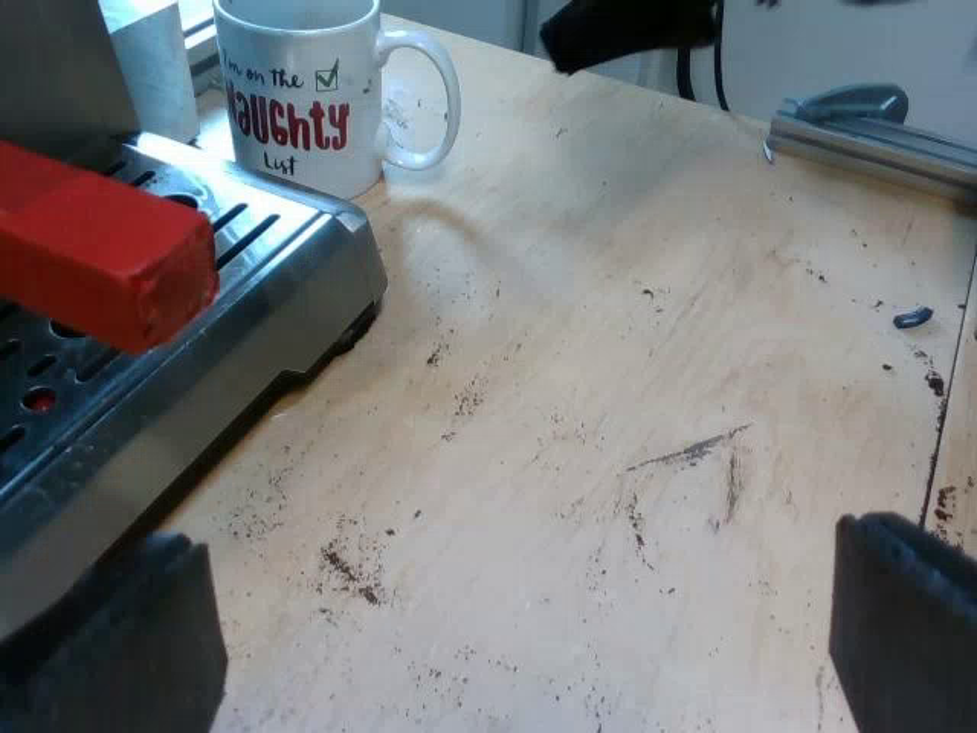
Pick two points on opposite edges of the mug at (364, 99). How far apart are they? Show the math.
Physical span ~ 11.7 cm
Edges: (228, 99), (458, 99)
Span in pixels = 458 - 228 = 230 px
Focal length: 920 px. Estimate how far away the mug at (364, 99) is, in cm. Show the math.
Distance = focal length * physical span / span in pixels = 920 * 11.7 / 230 = 46.8 cm
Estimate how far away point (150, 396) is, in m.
0.311
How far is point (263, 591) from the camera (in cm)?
32.0
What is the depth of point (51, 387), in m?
0.305
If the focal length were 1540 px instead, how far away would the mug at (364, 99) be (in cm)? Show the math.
Distance = focal length * physical span / span in pixels = 1540 * 11.7 / 230 = 78.3 cm
